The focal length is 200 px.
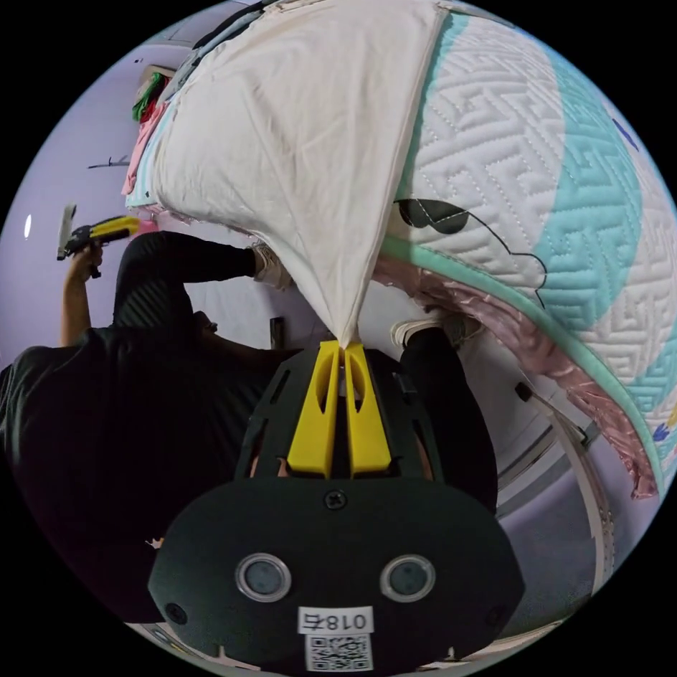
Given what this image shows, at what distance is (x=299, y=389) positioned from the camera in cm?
8.4

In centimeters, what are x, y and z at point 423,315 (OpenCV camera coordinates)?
(26.4, -7.3, 59.2)

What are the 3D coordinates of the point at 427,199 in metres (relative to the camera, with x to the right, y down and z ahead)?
(0.048, -0.076, 0.089)

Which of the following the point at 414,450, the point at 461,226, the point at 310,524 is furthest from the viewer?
the point at 461,226

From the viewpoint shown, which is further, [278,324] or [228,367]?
[278,324]

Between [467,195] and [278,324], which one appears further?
[278,324]

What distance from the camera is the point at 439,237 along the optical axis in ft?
0.327

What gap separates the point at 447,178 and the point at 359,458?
0.433ft

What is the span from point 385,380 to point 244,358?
0.262 meters

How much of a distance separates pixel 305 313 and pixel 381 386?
2.251ft

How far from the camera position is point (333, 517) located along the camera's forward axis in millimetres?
39

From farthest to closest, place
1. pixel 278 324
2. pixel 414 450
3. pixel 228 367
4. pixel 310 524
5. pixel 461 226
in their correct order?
pixel 278 324
pixel 228 367
pixel 461 226
pixel 414 450
pixel 310 524

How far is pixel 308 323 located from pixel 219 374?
0.515m

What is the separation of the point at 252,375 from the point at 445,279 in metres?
0.250

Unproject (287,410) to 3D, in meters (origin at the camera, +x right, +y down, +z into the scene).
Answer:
(-0.020, 0.028, 0.074)

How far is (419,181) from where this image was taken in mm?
85

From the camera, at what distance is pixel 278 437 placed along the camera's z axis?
0.065 meters

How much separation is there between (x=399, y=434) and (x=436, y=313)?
0.523 m

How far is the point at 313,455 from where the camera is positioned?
0.059 meters

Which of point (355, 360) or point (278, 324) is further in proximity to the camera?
point (278, 324)

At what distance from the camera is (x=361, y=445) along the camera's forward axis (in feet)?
0.207

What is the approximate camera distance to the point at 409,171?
0.274 ft

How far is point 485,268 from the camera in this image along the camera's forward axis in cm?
9.5
